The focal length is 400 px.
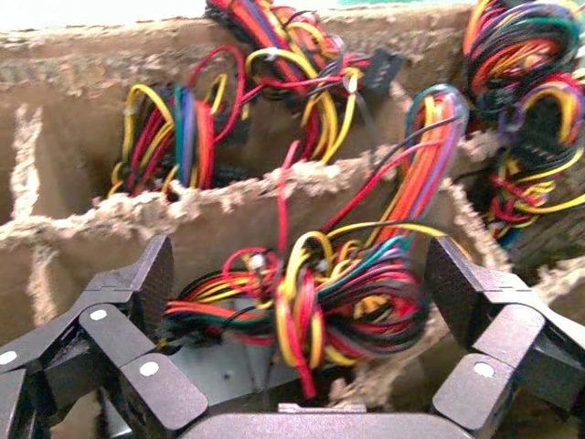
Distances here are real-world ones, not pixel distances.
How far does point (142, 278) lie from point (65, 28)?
15.6 cm

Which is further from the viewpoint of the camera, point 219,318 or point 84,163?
point 84,163

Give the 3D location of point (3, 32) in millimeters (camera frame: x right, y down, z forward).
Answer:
(-140, -90, 185)

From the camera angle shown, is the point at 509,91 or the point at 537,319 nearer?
the point at 537,319

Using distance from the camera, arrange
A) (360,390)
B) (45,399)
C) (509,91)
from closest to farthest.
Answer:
1. (45,399)
2. (360,390)
3. (509,91)

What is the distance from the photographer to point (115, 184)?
0.25 metres

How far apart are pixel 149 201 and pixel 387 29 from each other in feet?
0.60

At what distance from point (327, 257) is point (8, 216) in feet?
0.75

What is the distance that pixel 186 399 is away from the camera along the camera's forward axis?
0.07 metres

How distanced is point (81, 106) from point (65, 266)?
0.10 meters

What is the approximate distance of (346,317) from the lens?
157 millimetres

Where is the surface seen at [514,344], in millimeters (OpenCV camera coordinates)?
(48, 27, 89)

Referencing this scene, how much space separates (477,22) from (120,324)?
0.25 meters

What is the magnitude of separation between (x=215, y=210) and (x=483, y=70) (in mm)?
158

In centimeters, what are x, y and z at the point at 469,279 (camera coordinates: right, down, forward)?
(5.2, 1.8, 11.9)

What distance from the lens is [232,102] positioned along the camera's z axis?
23.4cm

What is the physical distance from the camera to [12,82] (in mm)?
195

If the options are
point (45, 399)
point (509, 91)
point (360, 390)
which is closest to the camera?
point (45, 399)

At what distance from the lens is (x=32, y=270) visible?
163 mm

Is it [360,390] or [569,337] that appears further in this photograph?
[360,390]

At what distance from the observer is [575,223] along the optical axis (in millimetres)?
223

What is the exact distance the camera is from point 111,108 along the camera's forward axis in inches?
8.88

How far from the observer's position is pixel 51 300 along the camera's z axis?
0.482ft
